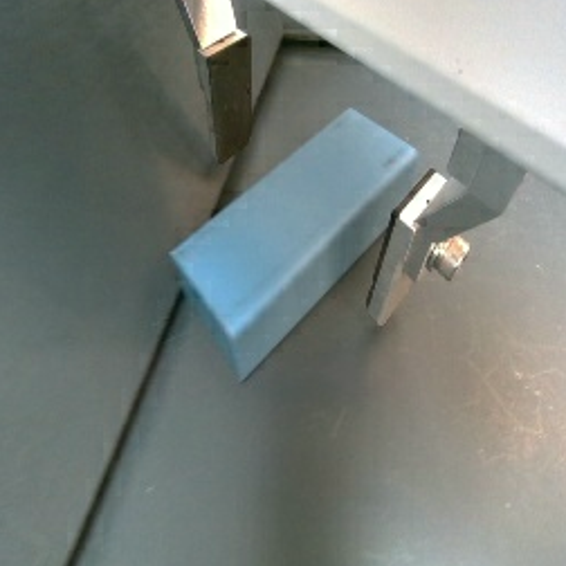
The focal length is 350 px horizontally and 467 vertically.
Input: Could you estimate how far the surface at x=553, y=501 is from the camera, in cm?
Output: 10.7
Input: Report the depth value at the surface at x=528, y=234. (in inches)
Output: 6.2
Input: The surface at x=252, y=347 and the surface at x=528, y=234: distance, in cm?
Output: 13.0
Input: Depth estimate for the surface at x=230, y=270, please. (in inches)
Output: 4.9
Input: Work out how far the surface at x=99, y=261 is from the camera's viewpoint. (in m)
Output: 0.124
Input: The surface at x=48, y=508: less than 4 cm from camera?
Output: No.
